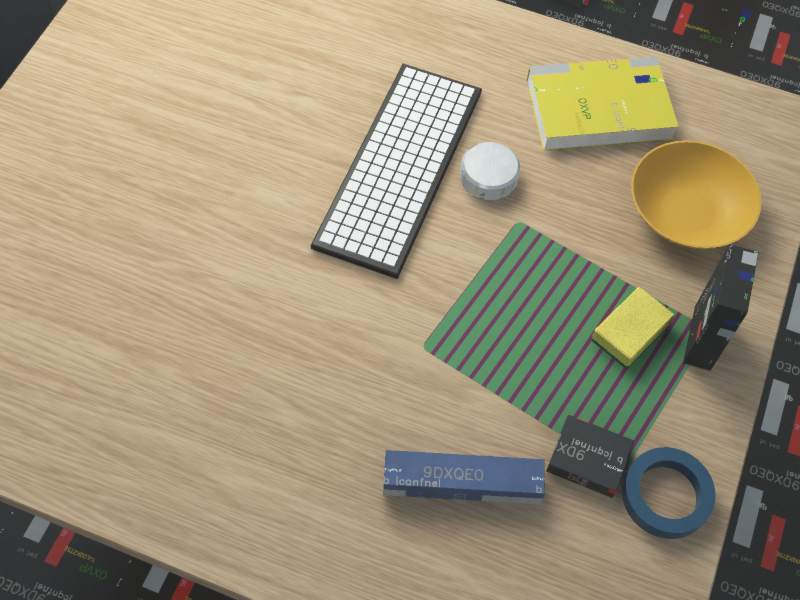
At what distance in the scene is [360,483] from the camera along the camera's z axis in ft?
4.53

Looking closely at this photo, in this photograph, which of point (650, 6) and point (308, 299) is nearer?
point (308, 299)

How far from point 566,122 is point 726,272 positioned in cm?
38.8

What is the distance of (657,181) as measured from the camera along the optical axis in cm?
161.1

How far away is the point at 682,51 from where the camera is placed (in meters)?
2.81

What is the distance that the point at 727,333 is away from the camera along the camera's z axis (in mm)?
1385

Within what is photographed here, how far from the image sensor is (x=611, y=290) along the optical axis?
1.53 metres

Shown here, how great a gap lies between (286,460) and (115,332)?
296 mm

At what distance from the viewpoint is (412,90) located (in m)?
1.67

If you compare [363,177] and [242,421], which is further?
[363,177]

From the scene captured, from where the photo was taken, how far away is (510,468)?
1.36 meters

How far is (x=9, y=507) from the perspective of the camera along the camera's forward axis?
2.17 metres

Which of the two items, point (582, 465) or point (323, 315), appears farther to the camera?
point (323, 315)

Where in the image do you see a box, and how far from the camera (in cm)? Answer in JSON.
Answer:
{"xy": [590, 456], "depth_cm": 138.1}

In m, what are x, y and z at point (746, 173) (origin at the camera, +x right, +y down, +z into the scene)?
(0.497, -0.181, 1.584)

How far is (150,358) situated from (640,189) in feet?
2.38

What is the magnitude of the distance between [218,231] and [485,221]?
379 mm

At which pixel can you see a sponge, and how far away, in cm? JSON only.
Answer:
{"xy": [632, 327], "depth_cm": 146.8}

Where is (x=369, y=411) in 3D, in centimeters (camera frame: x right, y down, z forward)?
(-3.9, 14.4, 143.0)
